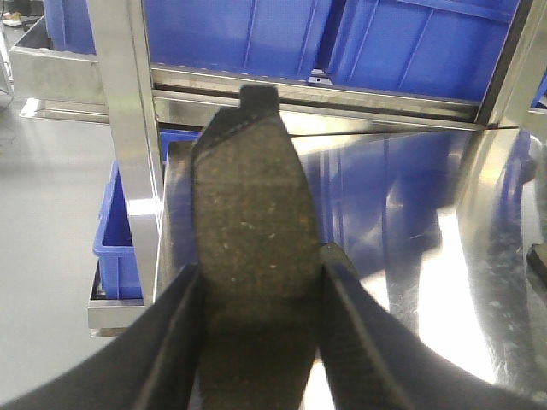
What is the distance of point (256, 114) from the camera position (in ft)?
0.355

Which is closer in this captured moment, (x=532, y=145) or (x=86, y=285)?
(x=532, y=145)

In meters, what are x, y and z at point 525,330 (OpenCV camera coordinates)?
(0.239, 0.132, 0.386)

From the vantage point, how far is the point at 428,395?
62 millimetres

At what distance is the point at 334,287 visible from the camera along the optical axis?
4.00 inches

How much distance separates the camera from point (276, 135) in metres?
0.107

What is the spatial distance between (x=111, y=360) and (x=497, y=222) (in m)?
0.542

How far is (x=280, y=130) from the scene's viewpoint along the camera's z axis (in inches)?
4.23

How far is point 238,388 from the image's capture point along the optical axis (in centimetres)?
11.3

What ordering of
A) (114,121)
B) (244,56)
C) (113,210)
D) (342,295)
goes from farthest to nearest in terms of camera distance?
(113,210) → (244,56) → (114,121) → (342,295)

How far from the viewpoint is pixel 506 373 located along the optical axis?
0.352 m

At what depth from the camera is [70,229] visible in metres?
1.661

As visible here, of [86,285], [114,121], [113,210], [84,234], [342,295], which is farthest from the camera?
[84,234]

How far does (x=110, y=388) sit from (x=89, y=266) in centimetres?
157.4

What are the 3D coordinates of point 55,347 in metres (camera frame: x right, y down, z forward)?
(-0.601, 0.468, 1.238)

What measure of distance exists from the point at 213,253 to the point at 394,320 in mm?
45

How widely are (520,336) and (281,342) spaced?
0.366 metres

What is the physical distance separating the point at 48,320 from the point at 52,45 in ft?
3.122

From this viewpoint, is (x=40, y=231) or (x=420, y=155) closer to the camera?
(x=420, y=155)

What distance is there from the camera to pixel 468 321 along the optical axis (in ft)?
1.290

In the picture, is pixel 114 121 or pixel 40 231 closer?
pixel 114 121

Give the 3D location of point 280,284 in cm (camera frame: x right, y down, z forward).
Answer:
(0.5, 2.5, 10.6)

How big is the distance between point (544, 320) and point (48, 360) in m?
1.241
